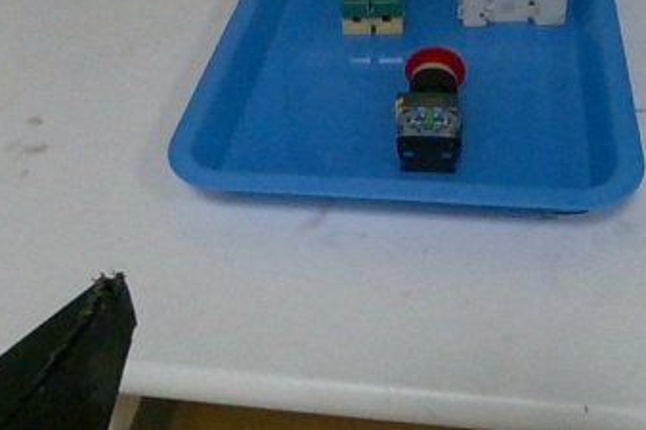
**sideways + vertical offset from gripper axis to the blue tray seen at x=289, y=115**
Left by 2.2 inches and down by 7.2 inches

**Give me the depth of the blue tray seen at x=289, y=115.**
20.2 inches

